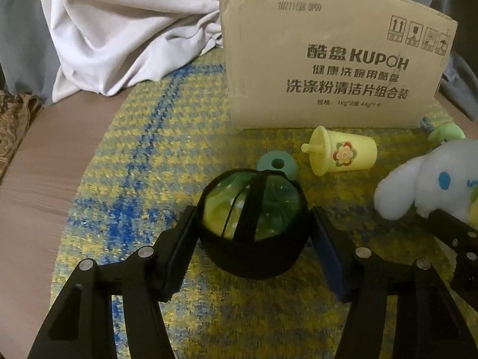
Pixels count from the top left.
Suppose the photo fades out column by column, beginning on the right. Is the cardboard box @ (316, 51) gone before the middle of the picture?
yes
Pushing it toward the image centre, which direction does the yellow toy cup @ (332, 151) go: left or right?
left
